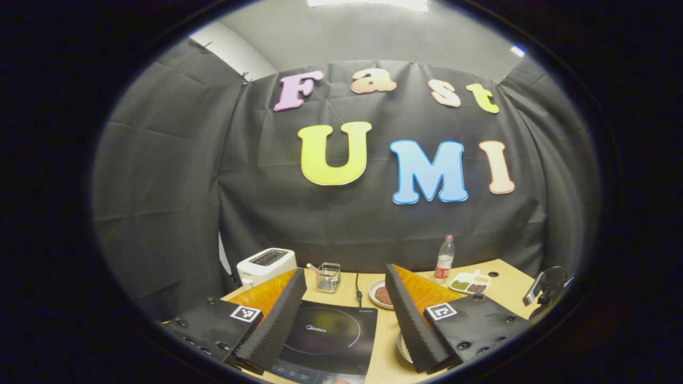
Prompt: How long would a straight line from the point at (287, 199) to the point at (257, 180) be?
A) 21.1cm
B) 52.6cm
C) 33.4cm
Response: A) 21.1cm

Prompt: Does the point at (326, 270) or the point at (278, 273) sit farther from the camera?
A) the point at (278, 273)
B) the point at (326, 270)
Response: B) the point at (326, 270)

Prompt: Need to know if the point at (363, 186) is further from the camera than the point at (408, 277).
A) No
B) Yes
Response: B) Yes

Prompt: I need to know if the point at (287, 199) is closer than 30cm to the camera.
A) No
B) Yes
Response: A) No

